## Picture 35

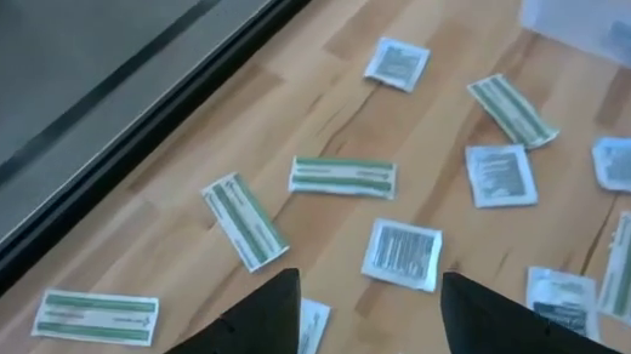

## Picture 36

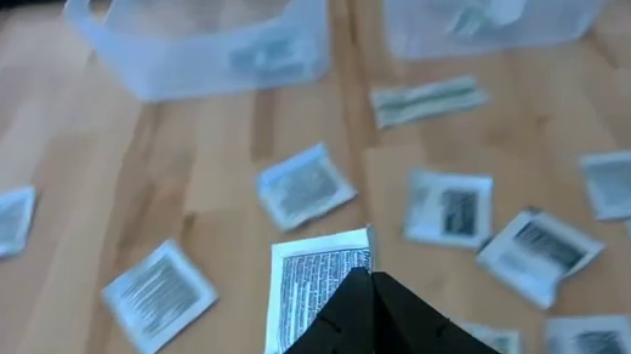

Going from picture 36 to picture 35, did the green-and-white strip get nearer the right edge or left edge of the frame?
left edge
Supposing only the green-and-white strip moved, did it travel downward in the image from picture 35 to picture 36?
no
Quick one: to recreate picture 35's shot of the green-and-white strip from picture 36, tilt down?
no
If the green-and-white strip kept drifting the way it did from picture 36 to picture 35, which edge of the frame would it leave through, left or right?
left
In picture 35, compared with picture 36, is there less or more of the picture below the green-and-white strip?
less
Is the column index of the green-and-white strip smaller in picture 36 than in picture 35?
no
